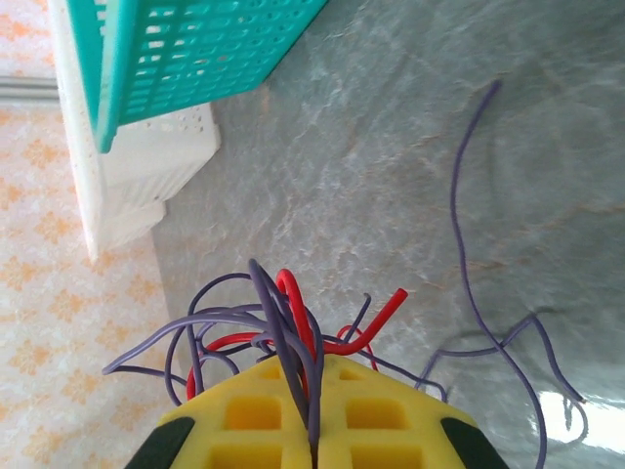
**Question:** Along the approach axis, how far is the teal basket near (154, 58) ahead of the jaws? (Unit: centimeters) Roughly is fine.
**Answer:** 11 cm

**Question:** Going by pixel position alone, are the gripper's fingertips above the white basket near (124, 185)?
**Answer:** no

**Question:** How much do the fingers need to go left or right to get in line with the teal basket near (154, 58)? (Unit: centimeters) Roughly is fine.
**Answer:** 7 cm to the left

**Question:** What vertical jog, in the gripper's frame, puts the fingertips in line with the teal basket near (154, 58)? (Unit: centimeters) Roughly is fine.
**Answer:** 7 cm up

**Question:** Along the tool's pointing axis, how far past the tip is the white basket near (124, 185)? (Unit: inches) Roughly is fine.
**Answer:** 8 in

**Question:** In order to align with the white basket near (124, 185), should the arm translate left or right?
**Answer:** left

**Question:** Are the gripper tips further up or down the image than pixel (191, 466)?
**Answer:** up

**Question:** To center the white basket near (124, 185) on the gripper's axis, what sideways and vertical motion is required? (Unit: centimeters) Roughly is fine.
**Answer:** 15 cm to the left, 2 cm down

